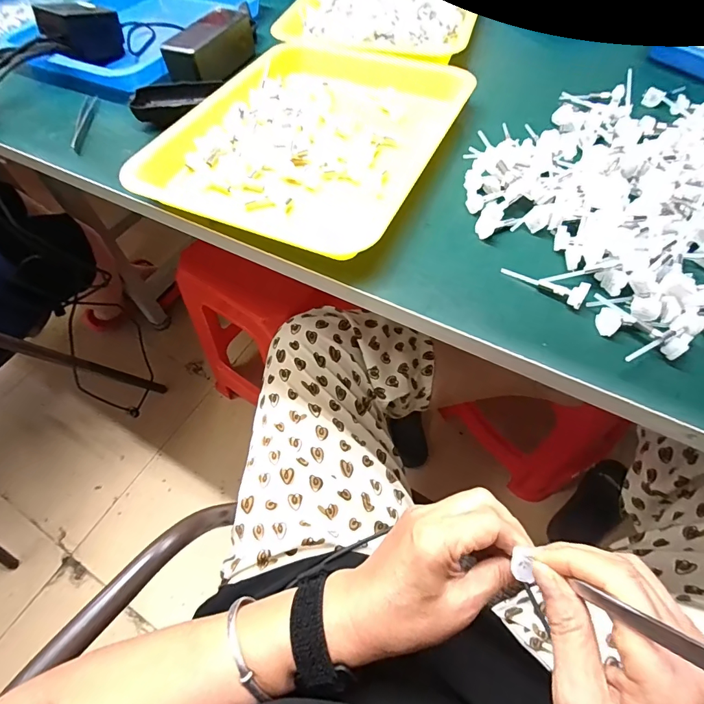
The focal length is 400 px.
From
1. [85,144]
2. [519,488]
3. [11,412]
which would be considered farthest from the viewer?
[11,412]

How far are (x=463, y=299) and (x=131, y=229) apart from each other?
1.363m

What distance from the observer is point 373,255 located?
34.7 centimetres

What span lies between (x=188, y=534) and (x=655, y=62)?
760 mm

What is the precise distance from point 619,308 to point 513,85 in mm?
345

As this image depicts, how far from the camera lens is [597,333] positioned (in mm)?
299

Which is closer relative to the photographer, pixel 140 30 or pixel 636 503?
pixel 636 503

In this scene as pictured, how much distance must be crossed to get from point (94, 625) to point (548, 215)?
496 millimetres

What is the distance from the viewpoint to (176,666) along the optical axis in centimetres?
24.5

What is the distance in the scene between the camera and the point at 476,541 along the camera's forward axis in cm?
24.1

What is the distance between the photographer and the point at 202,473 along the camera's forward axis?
39.23 inches

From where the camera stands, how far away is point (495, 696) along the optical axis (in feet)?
0.950

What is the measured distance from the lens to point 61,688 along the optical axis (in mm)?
244

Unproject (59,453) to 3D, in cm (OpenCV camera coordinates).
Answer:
(-76.9, 26.7, 105.8)

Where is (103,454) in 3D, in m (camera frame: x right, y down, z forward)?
(-0.649, 0.267, 1.052)

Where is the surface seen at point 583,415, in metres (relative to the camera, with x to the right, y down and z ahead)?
(0.402, 0.110, 0.700)

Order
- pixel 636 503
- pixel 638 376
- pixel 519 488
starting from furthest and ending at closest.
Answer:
pixel 519 488 → pixel 636 503 → pixel 638 376

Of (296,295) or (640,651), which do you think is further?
(296,295)

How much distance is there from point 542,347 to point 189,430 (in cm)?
97.2

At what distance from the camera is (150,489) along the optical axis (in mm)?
978

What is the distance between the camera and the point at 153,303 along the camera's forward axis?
120.5 centimetres

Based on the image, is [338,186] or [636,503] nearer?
[338,186]

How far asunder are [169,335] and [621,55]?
120.9 cm
